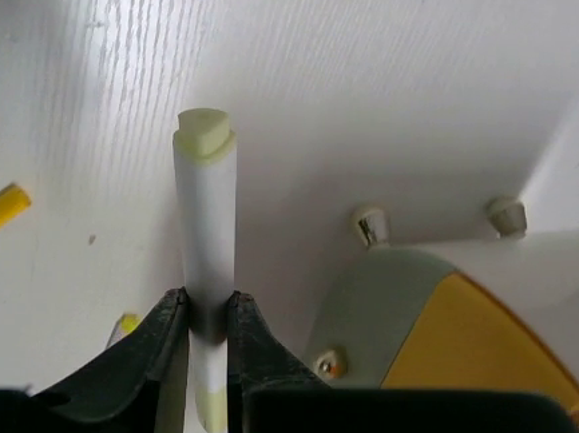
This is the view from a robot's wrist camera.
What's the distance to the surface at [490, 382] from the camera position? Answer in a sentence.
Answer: From the lens, the surface at [490, 382] is about 9.6 inches away.
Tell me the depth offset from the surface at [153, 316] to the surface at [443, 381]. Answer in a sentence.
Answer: The extra depth of the surface at [443, 381] over the surface at [153, 316] is 6.0 inches.
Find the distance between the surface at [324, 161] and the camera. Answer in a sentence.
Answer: Measured from the camera, the surface at [324, 161] is 12.7 inches away.
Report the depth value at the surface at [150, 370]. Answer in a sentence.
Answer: The distance from the camera to the surface at [150, 370] is 3.3 inches.
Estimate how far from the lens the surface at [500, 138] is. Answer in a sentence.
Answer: The z-distance from the camera to the surface at [500, 138] is 15.0 inches.
